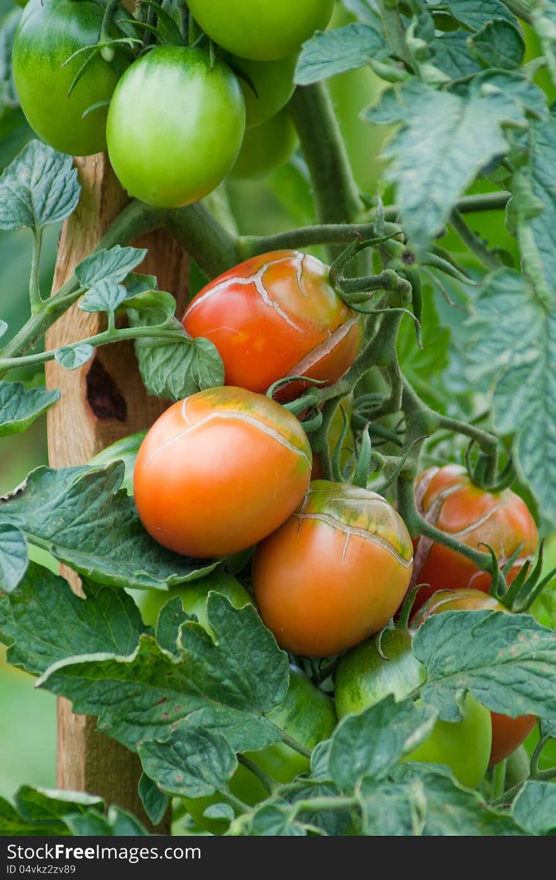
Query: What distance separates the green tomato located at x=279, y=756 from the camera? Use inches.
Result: Approx. 19.0 inches.
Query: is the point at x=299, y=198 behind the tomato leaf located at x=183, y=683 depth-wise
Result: Yes.
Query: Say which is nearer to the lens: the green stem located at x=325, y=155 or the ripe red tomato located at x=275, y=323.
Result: The ripe red tomato.
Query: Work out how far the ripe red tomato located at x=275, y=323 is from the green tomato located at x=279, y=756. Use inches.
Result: Approx. 6.1 inches.
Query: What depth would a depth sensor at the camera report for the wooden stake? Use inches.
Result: Approx. 22.2 inches.
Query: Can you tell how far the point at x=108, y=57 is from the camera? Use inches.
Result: Approx. 19.8 inches.
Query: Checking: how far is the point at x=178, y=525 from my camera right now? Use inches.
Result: Approx. 18.8 inches.
